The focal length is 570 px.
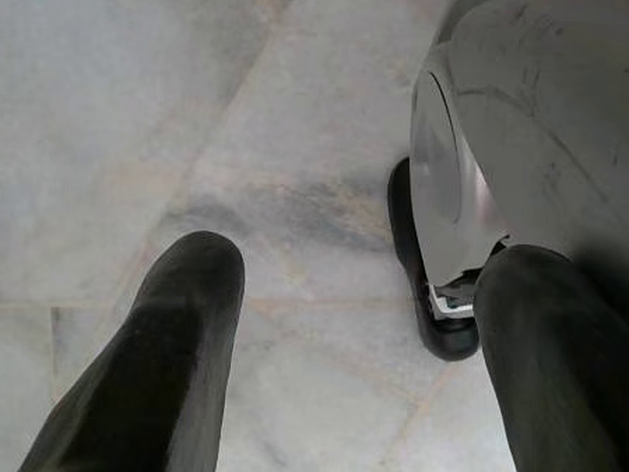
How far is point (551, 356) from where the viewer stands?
0.226 feet

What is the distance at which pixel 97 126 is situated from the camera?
1.925ft

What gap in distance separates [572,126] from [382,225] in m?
0.468

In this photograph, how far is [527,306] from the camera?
0.255 ft

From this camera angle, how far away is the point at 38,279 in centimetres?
60.6

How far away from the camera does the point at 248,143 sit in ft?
1.873

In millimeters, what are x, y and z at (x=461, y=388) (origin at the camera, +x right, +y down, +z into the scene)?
(147, 153, 565)

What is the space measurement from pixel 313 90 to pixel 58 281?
334 mm

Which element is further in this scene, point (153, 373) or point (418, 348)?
point (418, 348)

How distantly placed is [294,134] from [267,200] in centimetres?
7.0

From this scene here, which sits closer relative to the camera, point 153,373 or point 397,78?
point 153,373

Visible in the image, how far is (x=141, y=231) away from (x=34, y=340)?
0.170 metres

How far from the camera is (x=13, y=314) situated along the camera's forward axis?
24.07 inches

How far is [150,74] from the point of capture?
22.66 inches

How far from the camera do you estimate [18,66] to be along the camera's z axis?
59.0 cm

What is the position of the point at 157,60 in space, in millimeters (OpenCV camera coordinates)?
(-157, -175, 573)

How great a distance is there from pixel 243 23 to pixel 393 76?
15.5cm

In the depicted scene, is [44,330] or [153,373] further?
[44,330]

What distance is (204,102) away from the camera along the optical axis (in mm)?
572

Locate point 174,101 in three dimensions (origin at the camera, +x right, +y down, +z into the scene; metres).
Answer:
(-0.141, -0.135, 0.575)

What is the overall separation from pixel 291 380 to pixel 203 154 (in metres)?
0.246
